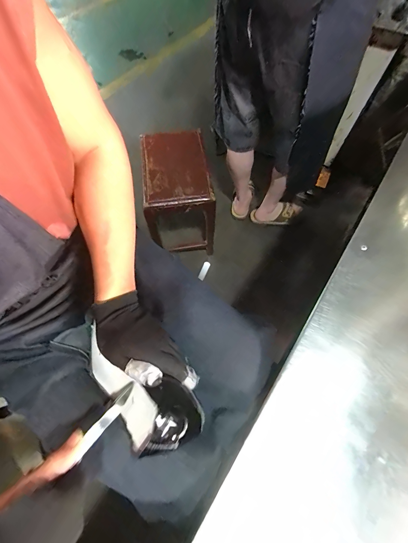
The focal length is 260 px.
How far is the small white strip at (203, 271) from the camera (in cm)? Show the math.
Opposite edges: (208, 261), (200, 279)
True size ≈ 3.7 cm
Size in the image = √((208 − 200)² + (279 − 261)²) = 20 px
Distance = focal length × true size ÷ size in the image = 260 × 3.7 ÷ 20 = 48.1 cm
